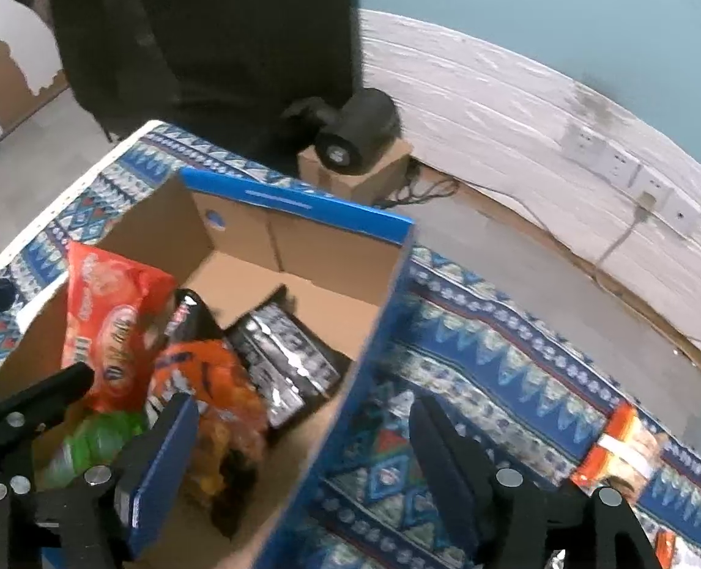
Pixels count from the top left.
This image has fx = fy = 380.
Seen from the camera, pixel 457,480 lies at a depth of 77 millimetres.
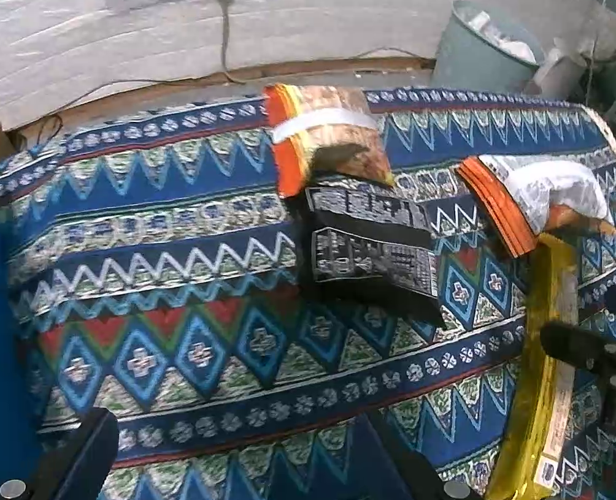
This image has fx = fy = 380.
Seen from the camera, pixel 527,166 lies at a depth of 244 millimetres.
